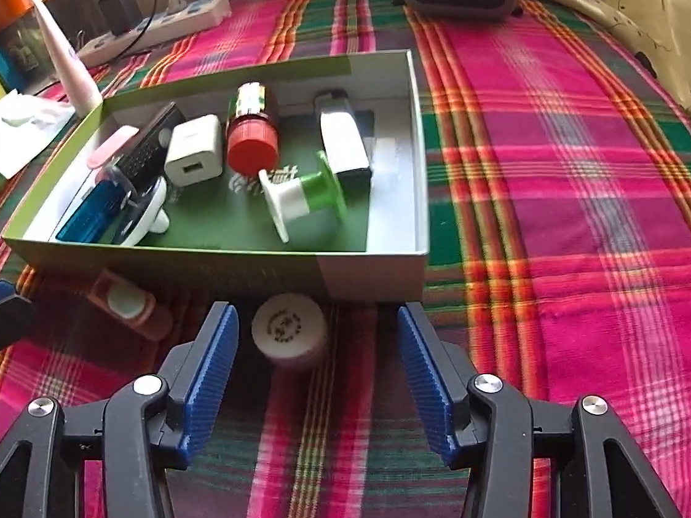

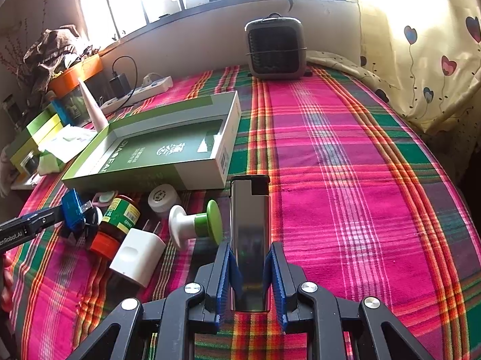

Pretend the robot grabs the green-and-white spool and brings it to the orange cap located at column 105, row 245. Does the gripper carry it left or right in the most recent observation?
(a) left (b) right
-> a
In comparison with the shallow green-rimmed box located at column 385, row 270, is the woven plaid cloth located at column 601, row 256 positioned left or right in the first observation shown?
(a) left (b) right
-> b
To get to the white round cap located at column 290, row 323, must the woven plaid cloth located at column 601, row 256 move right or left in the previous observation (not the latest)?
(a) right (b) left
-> b
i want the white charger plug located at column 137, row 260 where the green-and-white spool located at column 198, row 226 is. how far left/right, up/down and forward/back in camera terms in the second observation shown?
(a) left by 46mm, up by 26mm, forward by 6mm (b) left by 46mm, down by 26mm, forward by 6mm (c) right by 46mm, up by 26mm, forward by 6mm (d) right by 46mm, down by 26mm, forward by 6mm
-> c
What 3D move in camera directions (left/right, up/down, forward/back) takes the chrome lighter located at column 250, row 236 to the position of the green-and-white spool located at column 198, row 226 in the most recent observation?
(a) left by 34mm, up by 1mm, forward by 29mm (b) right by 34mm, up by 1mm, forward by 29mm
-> a
